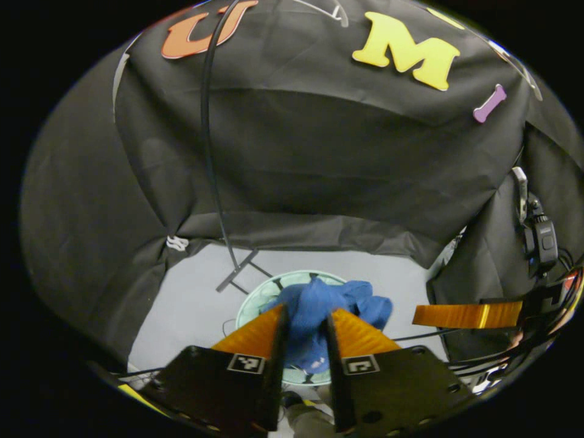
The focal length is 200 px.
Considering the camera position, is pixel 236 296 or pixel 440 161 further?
pixel 236 296

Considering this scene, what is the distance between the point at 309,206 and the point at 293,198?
84 mm

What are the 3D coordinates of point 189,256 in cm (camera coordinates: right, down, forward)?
(-59.5, 23.8, 99.4)

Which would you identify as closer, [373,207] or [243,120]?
[243,120]

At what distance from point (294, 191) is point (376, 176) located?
316 millimetres

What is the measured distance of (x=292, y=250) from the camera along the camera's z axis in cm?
104.4

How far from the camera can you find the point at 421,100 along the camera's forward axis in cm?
37.7

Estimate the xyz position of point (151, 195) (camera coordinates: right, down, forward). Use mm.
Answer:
(-628, -119, 691)

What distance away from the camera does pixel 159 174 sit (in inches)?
25.31

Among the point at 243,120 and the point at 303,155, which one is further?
the point at 303,155

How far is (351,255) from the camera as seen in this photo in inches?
40.24

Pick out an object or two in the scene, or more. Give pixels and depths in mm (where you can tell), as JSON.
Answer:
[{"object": "pale green laundry hamper", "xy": [253, 300]}, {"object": "blue garment", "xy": [320, 309]}, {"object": "grey floor", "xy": [190, 304], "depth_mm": 801}]

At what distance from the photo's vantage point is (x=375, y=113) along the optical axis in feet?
1.473

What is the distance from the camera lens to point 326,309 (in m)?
0.129

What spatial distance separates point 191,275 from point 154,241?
293 millimetres

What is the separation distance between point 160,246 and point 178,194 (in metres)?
0.381

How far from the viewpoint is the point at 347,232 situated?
93.5 cm

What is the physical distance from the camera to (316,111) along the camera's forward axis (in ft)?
1.527
